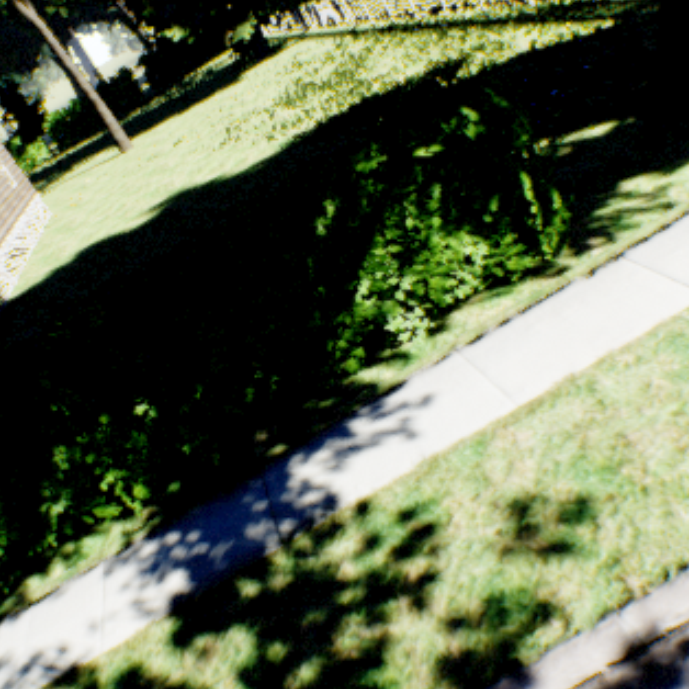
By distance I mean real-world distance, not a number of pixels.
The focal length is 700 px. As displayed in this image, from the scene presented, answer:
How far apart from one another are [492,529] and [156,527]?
3.43m

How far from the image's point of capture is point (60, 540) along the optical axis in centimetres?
766

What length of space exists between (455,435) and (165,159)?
76.1ft

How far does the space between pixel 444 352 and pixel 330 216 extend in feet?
5.73

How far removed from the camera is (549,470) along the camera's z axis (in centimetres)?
525

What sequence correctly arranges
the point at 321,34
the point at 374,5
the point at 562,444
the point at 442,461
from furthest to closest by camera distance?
the point at 321,34 > the point at 374,5 > the point at 442,461 > the point at 562,444

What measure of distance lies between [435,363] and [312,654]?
305 cm

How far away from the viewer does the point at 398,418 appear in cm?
654

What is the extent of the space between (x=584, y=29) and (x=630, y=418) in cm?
1100

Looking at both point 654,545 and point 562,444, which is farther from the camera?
point 562,444

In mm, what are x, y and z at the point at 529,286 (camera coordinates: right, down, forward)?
(1872, -625, 7483)

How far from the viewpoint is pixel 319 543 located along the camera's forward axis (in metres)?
5.69

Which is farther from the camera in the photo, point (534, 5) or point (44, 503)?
point (534, 5)

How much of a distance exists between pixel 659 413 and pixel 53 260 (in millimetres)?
19511

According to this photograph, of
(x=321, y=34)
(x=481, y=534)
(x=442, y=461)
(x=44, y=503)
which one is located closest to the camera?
(x=481, y=534)

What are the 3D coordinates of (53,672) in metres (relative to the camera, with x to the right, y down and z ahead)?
(-2.48, 2.76, 5.86)

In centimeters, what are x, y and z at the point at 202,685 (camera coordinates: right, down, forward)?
(-103, 242, 506)

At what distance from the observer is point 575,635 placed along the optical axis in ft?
13.8

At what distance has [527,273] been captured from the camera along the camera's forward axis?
303 inches

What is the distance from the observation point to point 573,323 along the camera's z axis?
21.3ft

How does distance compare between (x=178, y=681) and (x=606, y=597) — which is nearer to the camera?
(x=606, y=597)

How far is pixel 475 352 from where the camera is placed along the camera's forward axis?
6818 millimetres

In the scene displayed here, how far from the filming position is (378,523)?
5.58 m
